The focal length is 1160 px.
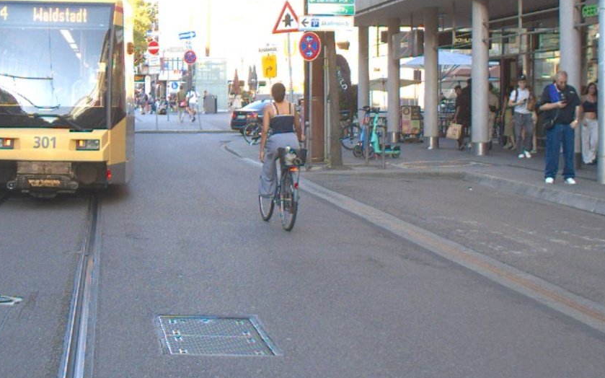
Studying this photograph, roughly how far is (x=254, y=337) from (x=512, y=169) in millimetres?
16190

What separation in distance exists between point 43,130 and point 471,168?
10.5 metres

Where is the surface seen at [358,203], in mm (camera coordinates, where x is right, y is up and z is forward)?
(845, -204, 18026)

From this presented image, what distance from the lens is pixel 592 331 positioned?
8485 millimetres

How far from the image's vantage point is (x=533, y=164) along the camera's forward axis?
81.3ft

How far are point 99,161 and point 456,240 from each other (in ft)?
16.5

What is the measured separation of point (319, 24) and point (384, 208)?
869cm

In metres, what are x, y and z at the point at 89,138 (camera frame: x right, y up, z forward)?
(-2.91, 0.65, 15.75)

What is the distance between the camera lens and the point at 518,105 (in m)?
28.0

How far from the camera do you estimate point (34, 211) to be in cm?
1571

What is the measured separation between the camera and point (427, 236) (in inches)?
552

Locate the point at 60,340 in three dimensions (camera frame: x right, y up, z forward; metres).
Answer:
(-1.55, -0.93, 7.47)

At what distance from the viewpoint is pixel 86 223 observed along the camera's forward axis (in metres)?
14.4

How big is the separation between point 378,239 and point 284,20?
1385 cm

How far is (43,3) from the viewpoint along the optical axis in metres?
16.2

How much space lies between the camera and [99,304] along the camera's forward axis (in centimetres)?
875

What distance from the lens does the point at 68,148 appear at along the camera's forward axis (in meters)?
15.7
